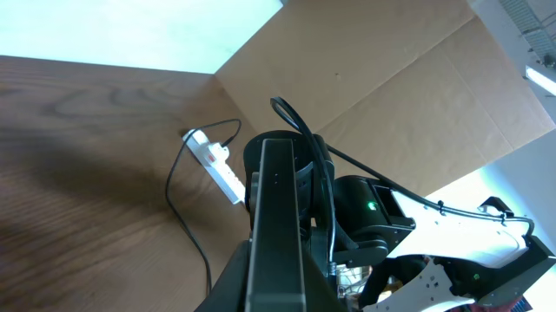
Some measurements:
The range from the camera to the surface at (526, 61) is 297.2 centimetres.
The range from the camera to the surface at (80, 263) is 34.8 centimetres.
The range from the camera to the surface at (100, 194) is 42.2 centimetres.
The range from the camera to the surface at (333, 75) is 96.1 centimetres.
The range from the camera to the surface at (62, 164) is 40.3 centimetres.
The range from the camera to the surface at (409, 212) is 28.3 centimetres.
